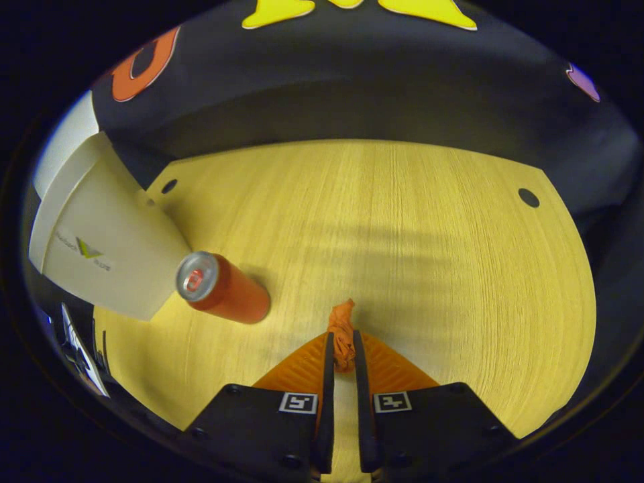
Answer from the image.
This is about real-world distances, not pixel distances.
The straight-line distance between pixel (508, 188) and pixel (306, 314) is 45.0 cm.
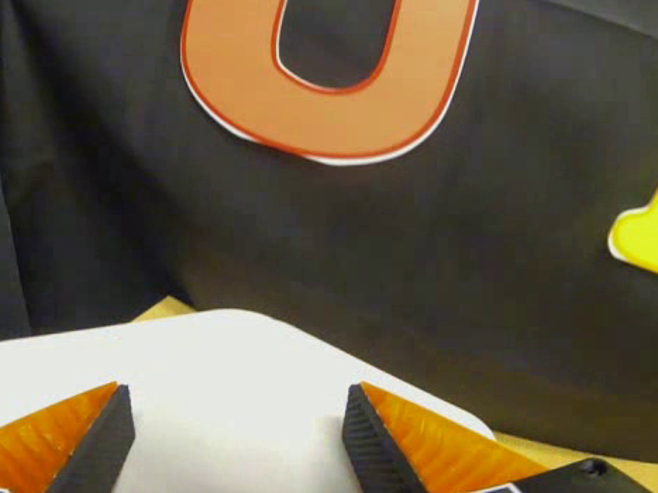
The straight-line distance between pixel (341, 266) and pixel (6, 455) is 34.5 cm.
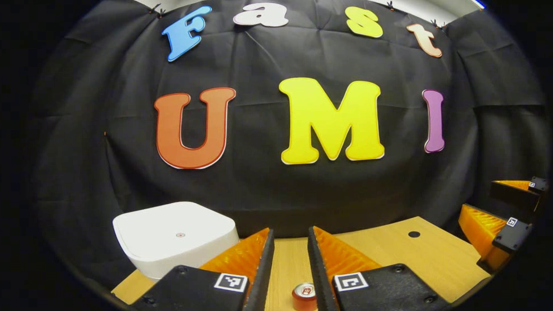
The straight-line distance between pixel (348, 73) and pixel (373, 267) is 53.6 cm.
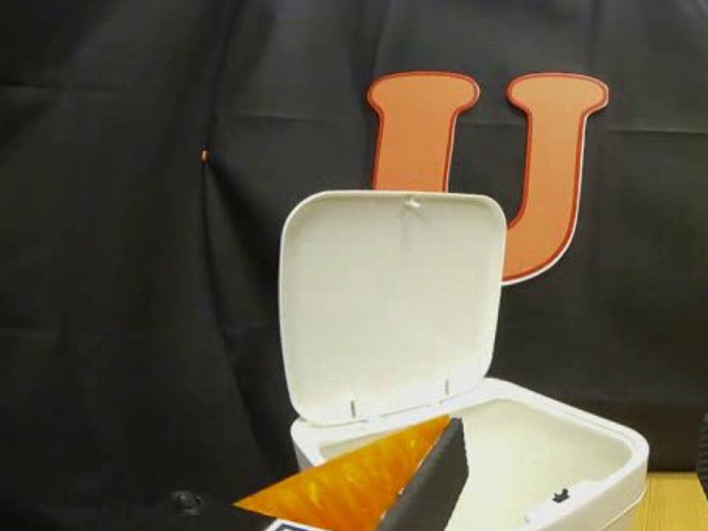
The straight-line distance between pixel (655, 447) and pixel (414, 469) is 54.6 cm.
